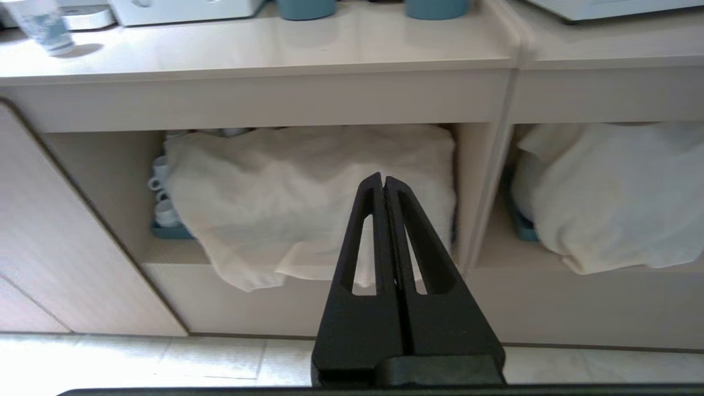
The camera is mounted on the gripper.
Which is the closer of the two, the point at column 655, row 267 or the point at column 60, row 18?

The point at column 60, row 18.

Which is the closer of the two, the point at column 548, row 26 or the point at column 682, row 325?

The point at column 548, row 26.

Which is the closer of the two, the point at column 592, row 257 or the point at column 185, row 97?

The point at column 185, row 97.

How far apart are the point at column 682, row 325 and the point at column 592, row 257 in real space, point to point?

41.4 centimeters.

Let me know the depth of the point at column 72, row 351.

116.7 centimeters.

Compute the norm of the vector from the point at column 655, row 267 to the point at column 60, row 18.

129.0 centimeters.

